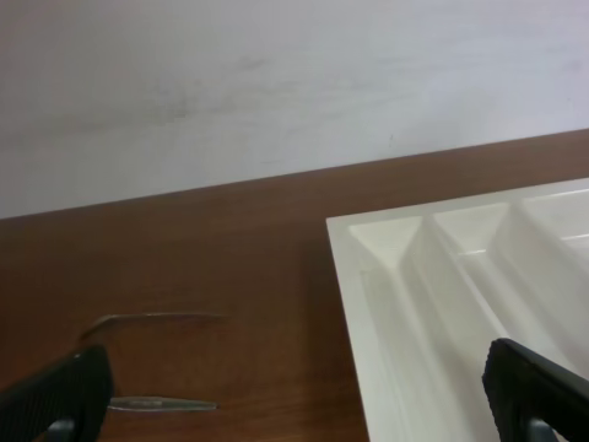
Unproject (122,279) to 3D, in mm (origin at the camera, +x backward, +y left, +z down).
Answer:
(-441, 190, 64)

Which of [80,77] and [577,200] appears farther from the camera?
[80,77]

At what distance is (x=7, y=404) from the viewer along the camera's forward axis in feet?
0.21

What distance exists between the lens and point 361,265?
376 mm

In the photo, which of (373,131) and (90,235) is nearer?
(90,235)

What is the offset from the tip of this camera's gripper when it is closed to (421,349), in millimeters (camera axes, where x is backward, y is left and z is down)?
(-205, -96, 64)

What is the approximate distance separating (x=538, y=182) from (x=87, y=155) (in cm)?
61.9

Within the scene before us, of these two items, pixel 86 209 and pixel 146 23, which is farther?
pixel 86 209

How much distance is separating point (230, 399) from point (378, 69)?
0.46 metres

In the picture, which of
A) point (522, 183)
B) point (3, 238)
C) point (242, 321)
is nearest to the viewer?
point (242, 321)

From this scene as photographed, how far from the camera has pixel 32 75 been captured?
1.780ft

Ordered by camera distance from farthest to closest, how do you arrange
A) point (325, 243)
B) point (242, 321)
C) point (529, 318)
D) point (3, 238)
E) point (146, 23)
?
point (3, 238) > point (146, 23) > point (325, 243) > point (242, 321) > point (529, 318)

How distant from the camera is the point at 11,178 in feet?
2.00

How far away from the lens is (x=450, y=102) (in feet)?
1.87

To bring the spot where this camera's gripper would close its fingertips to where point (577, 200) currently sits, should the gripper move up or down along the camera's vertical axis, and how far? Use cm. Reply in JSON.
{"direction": "up", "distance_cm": 5.3}

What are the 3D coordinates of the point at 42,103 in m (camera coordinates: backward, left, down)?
(-0.559, 0.353, -0.164)

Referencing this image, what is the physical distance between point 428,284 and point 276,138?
0.33 m

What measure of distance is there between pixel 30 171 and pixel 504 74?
71.0 centimetres

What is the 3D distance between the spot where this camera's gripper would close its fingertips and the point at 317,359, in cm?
22.3

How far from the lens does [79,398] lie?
83mm

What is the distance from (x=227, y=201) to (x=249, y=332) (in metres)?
0.26

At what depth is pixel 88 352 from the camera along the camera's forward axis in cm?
8.8

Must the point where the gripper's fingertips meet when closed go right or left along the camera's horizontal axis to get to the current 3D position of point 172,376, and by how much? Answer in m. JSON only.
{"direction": "left", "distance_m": 0.097}

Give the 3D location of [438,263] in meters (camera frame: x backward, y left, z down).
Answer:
(-0.339, -0.124, 0.036)

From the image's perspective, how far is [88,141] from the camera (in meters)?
0.59

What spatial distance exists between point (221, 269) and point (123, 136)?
290mm

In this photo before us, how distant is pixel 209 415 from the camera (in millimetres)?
279
